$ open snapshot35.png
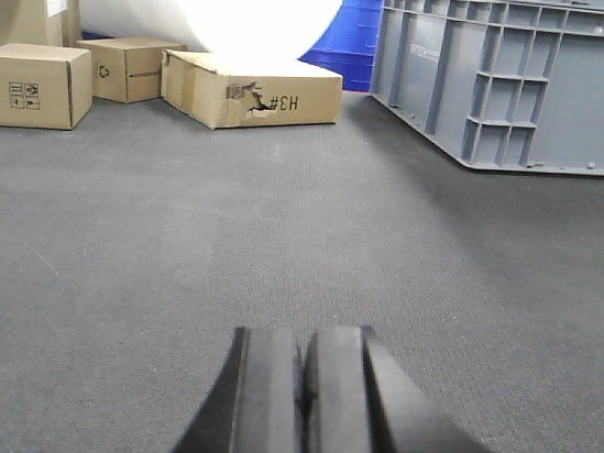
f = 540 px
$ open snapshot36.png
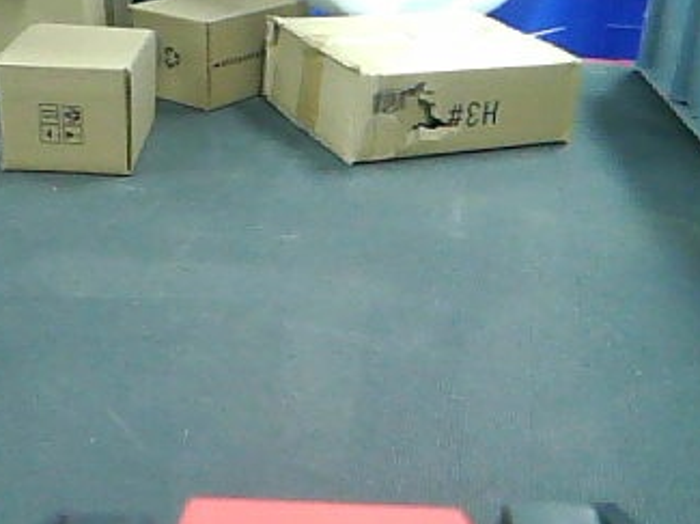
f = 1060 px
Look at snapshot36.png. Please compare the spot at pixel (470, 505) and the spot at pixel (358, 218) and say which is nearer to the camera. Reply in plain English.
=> Pretty sure it's the spot at pixel (470, 505).
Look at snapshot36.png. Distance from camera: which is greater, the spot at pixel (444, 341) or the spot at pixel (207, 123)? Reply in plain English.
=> I think the spot at pixel (207, 123).
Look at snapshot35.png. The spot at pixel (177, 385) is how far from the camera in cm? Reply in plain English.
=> 32.1 cm, roughly.
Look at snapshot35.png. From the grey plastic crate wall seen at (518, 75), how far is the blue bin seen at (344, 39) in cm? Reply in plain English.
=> Around 89.7 cm, point to point.
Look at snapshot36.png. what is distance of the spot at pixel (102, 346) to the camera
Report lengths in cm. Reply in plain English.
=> I'd estimate 65.8 cm.
